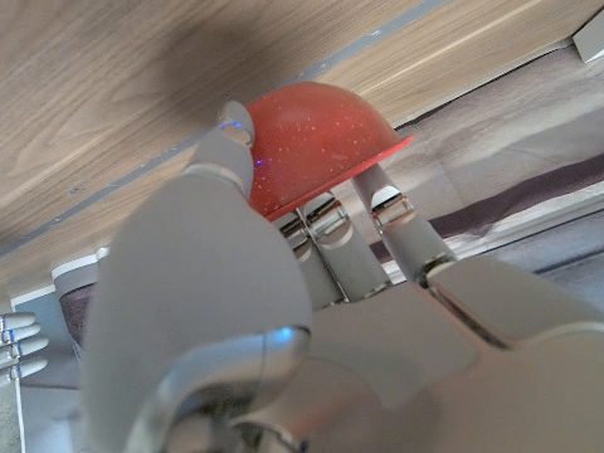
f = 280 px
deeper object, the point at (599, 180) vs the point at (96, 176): the point at (599, 180)
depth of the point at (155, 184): 0.367 metres
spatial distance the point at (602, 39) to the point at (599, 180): 0.183 metres
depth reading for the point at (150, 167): 0.320 metres
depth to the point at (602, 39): 0.431 metres
